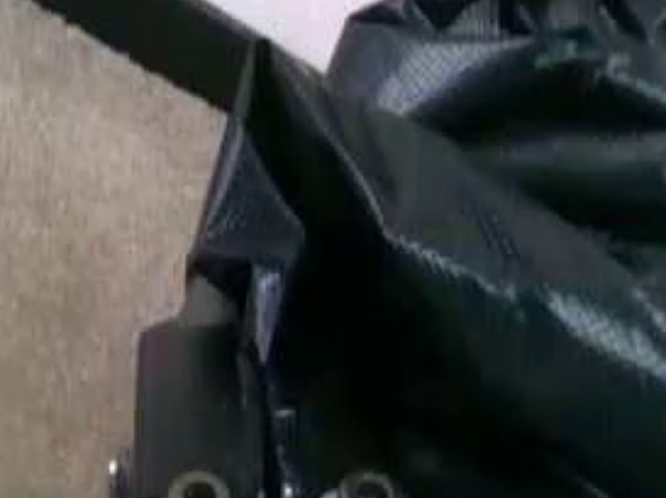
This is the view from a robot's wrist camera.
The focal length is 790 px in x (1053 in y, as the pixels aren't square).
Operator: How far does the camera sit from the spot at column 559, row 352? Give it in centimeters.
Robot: 10.9 centimeters
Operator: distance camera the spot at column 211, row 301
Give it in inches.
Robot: 4.8 inches
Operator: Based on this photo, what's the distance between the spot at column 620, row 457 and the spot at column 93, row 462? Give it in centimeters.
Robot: 30.0 centimeters
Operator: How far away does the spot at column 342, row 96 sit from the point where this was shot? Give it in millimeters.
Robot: 126 millimeters
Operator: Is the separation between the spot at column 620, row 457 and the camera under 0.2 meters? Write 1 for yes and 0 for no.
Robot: 1
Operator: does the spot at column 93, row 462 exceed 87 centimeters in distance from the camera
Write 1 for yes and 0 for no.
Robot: 0
